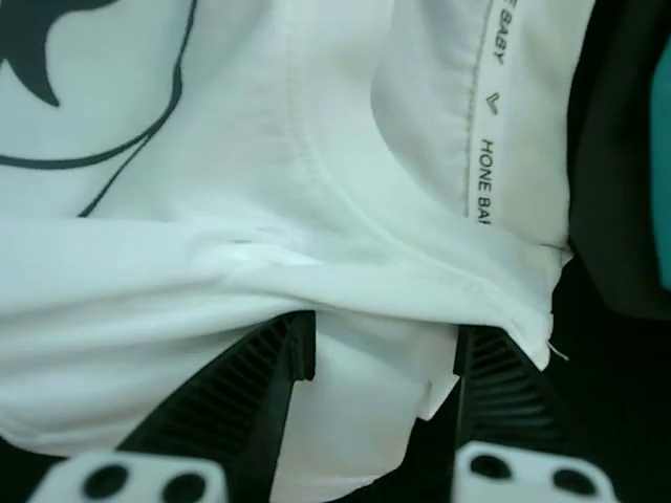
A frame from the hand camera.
In camera coordinates, the spot at column 641, row 384 has a depth of 14.4 centimetres.
The additional distance from the camera to the spot at column 253, row 363, beyond the spot at column 243, row 453, is 2.5 centimetres.
The 3D distance between the spot at column 253, row 363 and the spot at column 243, row 453 comes to 2.7 centimetres.
Relative to the camera, the spot at column 502, row 385 sits at a depth of 10.7 centimetres.
The spot at column 297, row 277 appears at a camera distance of 13.6 centimetres.
The picture puts the spot at column 504, row 465 at a depth of 8.6 centimetres.
The distance from the camera to the spot at column 585, row 325 is 14.1 centimetres.
